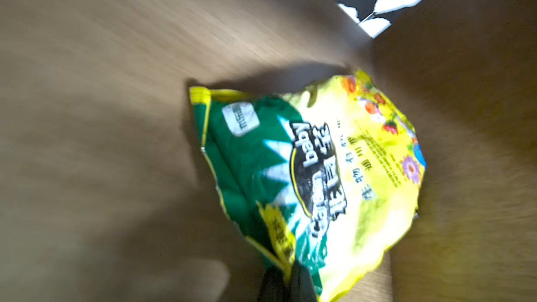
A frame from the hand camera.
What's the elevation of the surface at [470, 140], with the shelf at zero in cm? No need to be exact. 6
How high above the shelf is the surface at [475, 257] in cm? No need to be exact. 5
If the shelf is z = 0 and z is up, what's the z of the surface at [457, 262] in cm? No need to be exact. 4
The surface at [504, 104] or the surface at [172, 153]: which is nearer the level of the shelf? surface at [172, 153]
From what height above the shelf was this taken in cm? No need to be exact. 10
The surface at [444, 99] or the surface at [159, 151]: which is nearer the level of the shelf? surface at [159, 151]
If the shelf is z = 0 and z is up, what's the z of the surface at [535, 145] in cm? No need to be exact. 8
